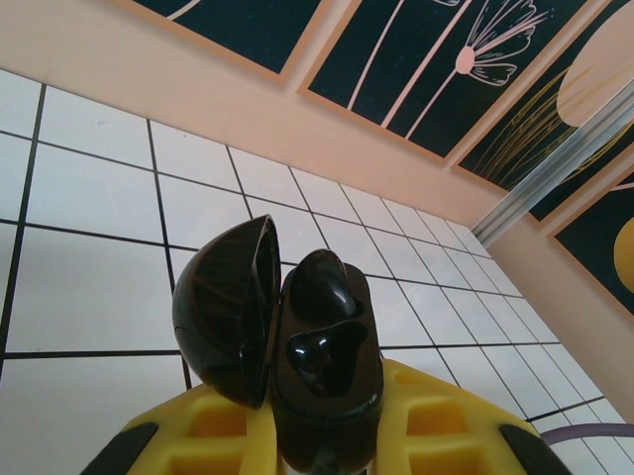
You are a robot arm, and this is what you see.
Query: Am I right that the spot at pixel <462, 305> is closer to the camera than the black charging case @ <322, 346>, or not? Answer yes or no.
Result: No
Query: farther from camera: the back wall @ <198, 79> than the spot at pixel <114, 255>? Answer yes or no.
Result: Yes
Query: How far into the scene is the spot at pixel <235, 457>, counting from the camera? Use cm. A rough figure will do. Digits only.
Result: 6
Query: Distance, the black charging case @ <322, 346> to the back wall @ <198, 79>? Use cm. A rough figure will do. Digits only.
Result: 43
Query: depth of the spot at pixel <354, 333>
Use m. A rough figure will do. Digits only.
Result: 0.08
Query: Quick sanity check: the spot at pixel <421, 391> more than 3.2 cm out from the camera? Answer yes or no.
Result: Yes
